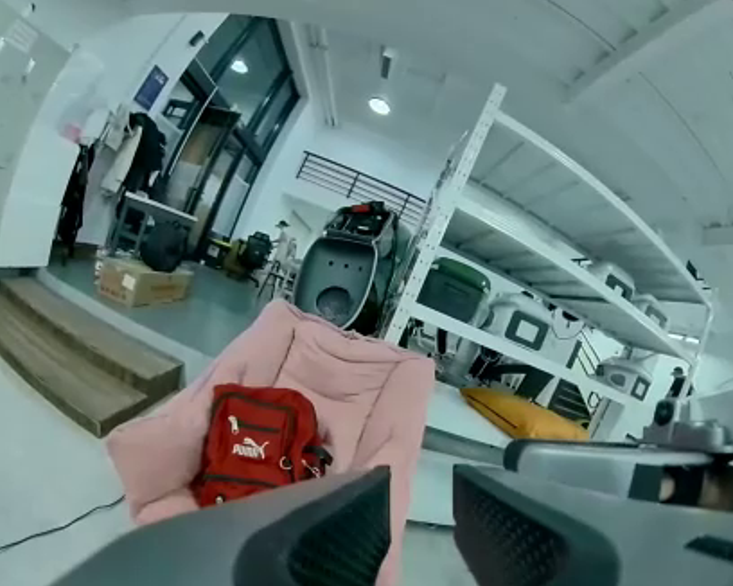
The surface at (x=259, y=403) lies at roughly 686 millimetres from the camera.
Of the surface at (x=167, y=362) and the surface at (x=410, y=171), nearest the camera position is the surface at (x=167, y=362).
The real-world distance between the surface at (x=408, y=106) and the surface at (x=410, y=171) is approximately 1484 millimetres.
The depth at the surface at (x=290, y=453) is 599 millimetres.
The segment joining the surface at (x=167, y=362) and the surface at (x=356, y=234) has a length of 1357 millimetres.
Comparing how far the surface at (x=408, y=106) and the surface at (x=356, y=234) are from the camera, the farther is the surface at (x=408, y=106).
The surface at (x=320, y=468) has a depth from the camera of 626 millimetres.
